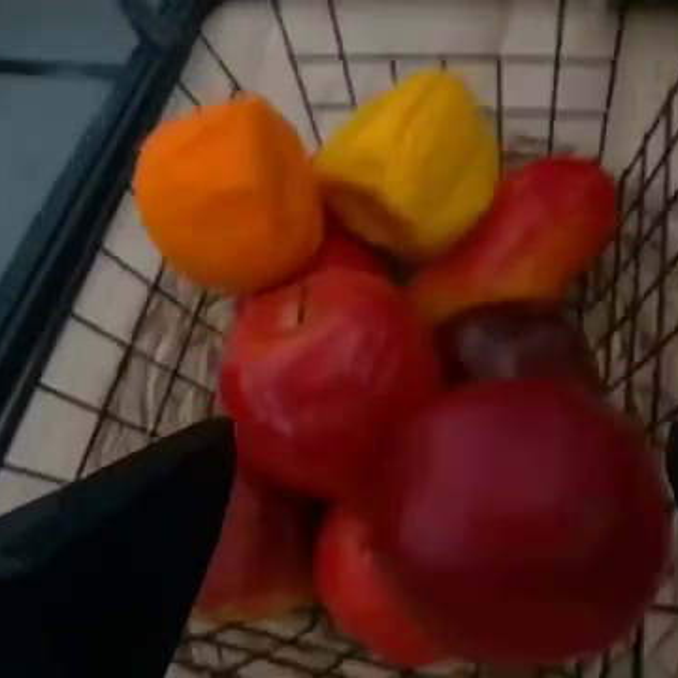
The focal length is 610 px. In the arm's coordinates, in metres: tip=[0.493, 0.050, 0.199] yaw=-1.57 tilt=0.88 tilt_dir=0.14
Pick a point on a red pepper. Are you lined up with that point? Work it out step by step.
Red pepper: at (533, 225)
Spot straight below the gripper: (464, 455)
Offset right in the picture ≈ 0.028 m
Offset up in the picture ≈ 0.145 m
Picture right, in the arm's axes = (cos(yaw), sin(yaw)) = (cos(-1.57), sin(-1.57)) = (0.001, -1.000)
Picture up, in the arm's axes = (-sin(yaw), cos(yaw)) = (1.000, 0.001)
Move = offset right × picture right + offset up × picture up = 0.028 × (0.001, -1.000) + 0.145 × (1.000, 0.001) = (0.145, -0.028) m
Target = tip + move = (0.493, 0.050) + (0.145, -0.028) = (0.638, 0.022) m
Distance to move = √(0.145² + (-0.028)²) = 0.148 m
Lined up (within 0.02 m)? 0.148 ≥ 0.02, so no
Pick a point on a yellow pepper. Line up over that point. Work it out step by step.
Yellow pepper: at (413, 161)
Spot straight below the gripper: (464, 455)
Offset right in the picture ≈ -0.020 m
Offset up in the picture ≈ 0.152 m
Picture right, in the arm's axes = (cos(yaw), sin(yaw)) = (cos(-1.57), sin(-1.57)) = (0.001, -1.000)
Picture up, in the arm's axes = (-sin(yaw), cos(yaw)) = (1.000, 0.001)
Move = offset right × picture right + offset up × picture up = -0.020 × (0.001, -1.000) + 0.152 × (1.000, 0.001) = (0.152, 0.020) m
Target = tip + move = (0.493, 0.050) + (0.152, 0.020) = (0.645, 0.070) m
Distance to move = √(0.152² + 0.020²) = 0.153 m
Lined up before the move (within 0.02 m)? 0.153 ≥ 0.02, so no
